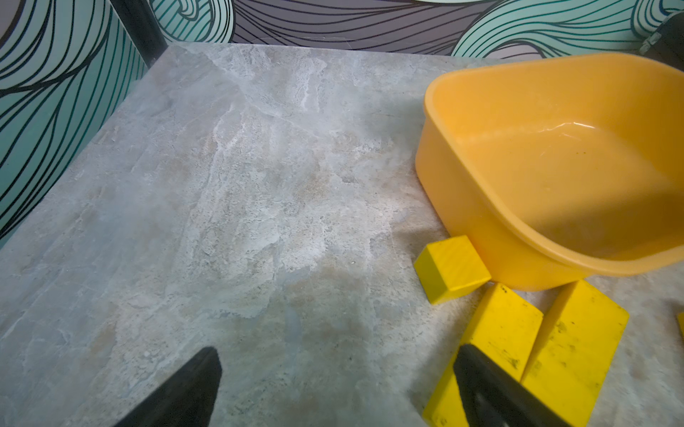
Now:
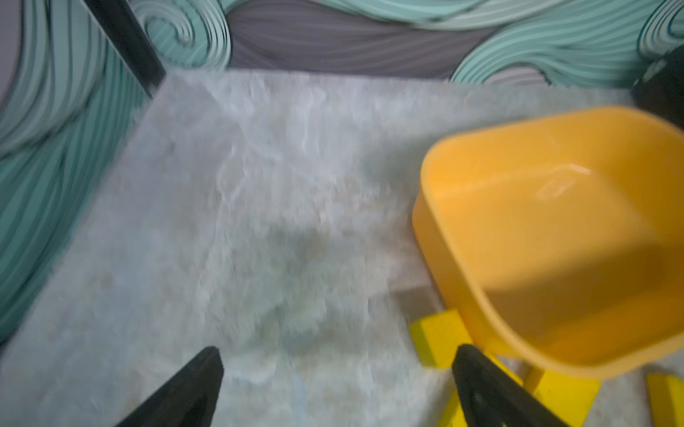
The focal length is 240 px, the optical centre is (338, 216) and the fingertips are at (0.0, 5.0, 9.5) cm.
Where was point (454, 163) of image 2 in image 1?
[460, 100]
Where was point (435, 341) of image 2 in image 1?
[445, 263]
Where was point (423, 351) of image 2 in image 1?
[432, 277]
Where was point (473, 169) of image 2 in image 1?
[479, 113]
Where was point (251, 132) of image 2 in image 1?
[251, 92]
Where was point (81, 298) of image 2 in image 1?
[61, 232]
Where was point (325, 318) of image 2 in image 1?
[324, 256]
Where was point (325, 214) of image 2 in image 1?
[325, 162]
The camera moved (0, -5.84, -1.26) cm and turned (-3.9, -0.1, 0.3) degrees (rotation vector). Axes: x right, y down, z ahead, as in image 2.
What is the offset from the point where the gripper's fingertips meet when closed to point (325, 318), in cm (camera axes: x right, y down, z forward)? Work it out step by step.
Same point in image 1: (324, 256)
Lens distortion: small
Corrected for the turn = (324, 256) rotated by (3.9, 0.1, -0.3) degrees = (325, 239)
Disparity in y = 239 - 318 = -79 px
Pixels from centre = 239 - 216 = 23 px
Depth = (focal length · move down - pixels from centre · move ahead) / disparity = (240 · (-5.84) - 23 · (-1.26)) / (-79) = (-1401.6 - (-28.98)) / (-79) = -1372.62 / (-79) = 17.4 cm
Right of the camera ≈ -0.9 cm
Down from the camera ≈ 6.9 cm
Offset = (right, down, depth) - fingertips = (-0.9, 6.9, 17.4) - (0.0, 5.0, 9.5) = (-0.9, 1.9, 7.9) cm
Between the fingers? no
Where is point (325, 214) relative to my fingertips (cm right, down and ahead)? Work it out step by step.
Same point in image 1: (325, 162)
Lens distortion: small
Corrected for the turn = (325, 162) rotated by (3.9, 0.1, -0.3) degrees = (325, 145)
Disparity in y = 145 - 214 = -69 px
Pixels from centre = 145 - 216 = -71 px
Depth = (focal length · move down - pixels from centre · move ahead) / disparity = (240 · (-5.84) - (-71) · (-1.26)) / (-69) = (-1401.6 - 89.46) / (-69) = -1491.06 / (-69) = 21.6 cm
Right of the camera = (x - centre x) · depth / focal length = (325 - 338) · 21.6 / 240 = -1.2 cm
Down from the camera = (y - centre y) · depth / focal length = (214 - 216) · 21.6 / 240 = -0.2 cm
Offset = (right, down, depth) - fingertips = (-1.2, -0.2, 21.6) - (0.0, 5.0, 9.5) = (-1.2, -5.2, 12.1) cm
Between the fingers? no
